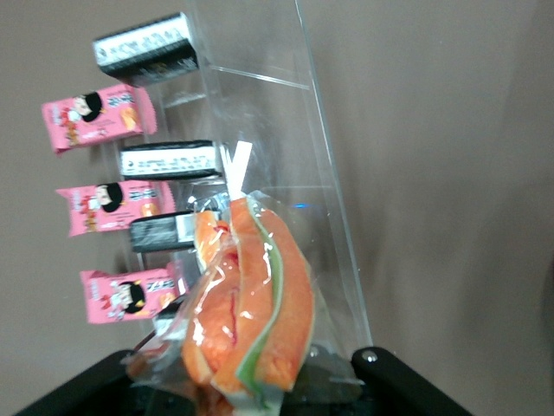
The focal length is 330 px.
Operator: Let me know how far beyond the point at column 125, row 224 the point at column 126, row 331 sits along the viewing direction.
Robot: The front-to-back separation from the point at column 125, row 224 back to the point at column 126, row 331 is 3.0 in.
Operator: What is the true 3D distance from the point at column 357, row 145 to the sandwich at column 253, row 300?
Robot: The point at column 357, row 145 and the sandwich at column 253, row 300 are 11.9 in apart.
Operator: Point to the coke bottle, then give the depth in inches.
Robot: The camera can't see the coke bottle from here.
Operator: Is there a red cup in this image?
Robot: no
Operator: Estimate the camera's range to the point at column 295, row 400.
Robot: The estimated depth of the point at column 295, row 400 from the camera is 3.3 in.
